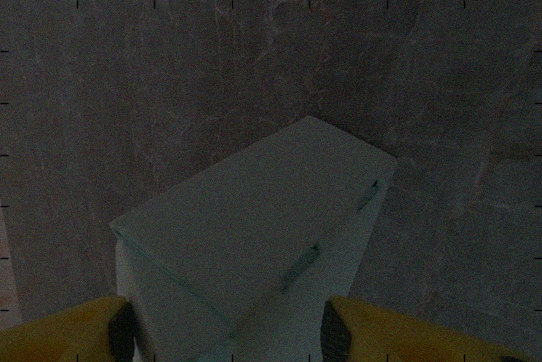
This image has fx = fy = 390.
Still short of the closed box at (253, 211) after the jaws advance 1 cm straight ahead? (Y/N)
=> Y
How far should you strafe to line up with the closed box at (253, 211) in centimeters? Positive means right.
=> 0.7
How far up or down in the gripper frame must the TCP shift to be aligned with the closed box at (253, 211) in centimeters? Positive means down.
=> -1.4
